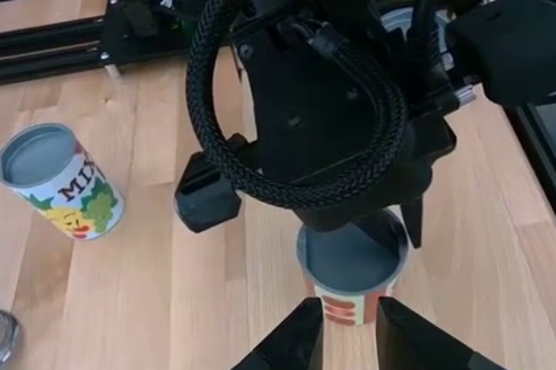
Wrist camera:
Operator: Tell me the distance between the camera and the pineapple-labelled can @ [47, 169]. Give it in inches.
Robot: 13 in from the camera.
Operator: How wide is the pineapple-labelled can @ [47, 169], so I know how far to open the claw (inches)?
Robot: The pineapple-labelled can @ [47, 169]: about 2 in.
